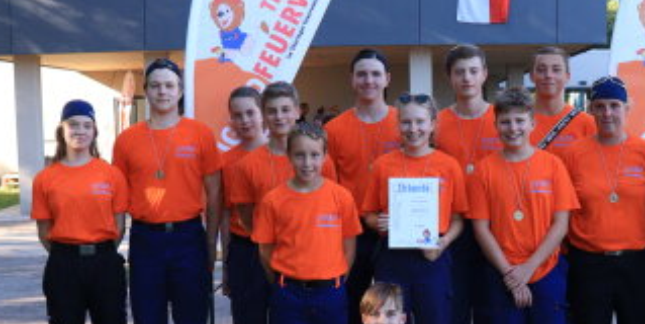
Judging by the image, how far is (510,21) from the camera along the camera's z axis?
1725 centimetres

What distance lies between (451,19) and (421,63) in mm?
1073

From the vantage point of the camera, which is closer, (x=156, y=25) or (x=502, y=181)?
(x=502, y=181)

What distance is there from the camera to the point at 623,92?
507cm

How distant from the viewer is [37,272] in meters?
12.1

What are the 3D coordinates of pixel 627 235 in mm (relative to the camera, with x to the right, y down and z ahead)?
(1488, 358, 5011)

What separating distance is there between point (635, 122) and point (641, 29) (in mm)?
693

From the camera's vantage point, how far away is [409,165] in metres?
4.99

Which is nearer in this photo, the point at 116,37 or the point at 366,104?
the point at 366,104

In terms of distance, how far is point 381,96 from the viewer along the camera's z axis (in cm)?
554

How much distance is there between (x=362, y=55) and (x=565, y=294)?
162cm

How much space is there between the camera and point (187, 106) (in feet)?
22.7

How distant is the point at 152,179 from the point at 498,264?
1800 mm

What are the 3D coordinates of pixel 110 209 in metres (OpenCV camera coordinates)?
(-1.04, 0.24, 5.37)

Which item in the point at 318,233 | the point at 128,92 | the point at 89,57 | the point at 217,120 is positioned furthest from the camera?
the point at 89,57

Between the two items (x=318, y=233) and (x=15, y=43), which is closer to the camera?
(x=318, y=233)

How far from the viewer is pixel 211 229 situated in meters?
5.60

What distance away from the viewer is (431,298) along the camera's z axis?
4.97 m

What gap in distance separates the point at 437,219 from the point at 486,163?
43 centimetres

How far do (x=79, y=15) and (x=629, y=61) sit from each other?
12.2 meters

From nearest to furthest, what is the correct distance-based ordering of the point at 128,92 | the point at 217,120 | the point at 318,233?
the point at 318,233
the point at 217,120
the point at 128,92

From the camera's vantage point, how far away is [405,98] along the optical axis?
5.07m

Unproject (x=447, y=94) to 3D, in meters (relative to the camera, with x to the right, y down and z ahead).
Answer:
(2.69, -1.45, 22.54)
